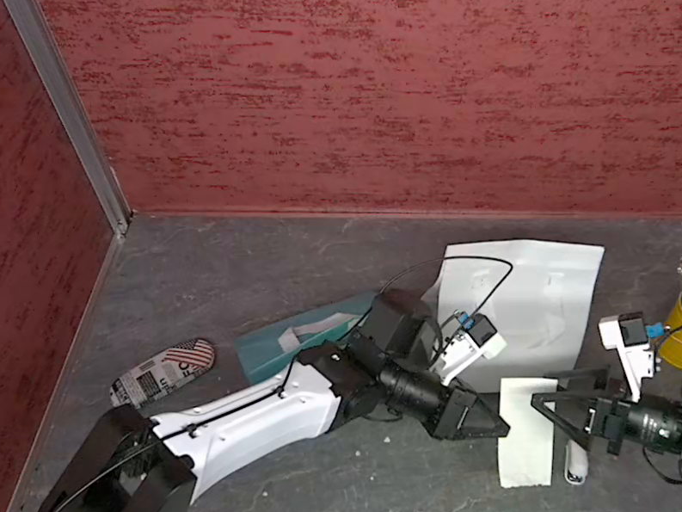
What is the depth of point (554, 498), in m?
0.888
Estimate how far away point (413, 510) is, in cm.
87.1
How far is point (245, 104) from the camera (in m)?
1.063
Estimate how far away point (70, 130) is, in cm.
107.6
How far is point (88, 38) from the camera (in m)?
0.974
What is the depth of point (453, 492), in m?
0.891
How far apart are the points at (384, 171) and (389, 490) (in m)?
0.580
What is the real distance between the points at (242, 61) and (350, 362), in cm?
59.3
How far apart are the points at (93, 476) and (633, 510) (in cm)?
73.0
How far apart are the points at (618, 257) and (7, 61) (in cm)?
107.3
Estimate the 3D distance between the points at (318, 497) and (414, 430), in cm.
17.3
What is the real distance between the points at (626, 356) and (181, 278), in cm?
79.5
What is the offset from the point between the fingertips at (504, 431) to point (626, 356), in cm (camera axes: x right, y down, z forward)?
11.9, -9.9, -7.4
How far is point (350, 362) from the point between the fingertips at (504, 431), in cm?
22.6
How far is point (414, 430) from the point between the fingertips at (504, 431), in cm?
23.0
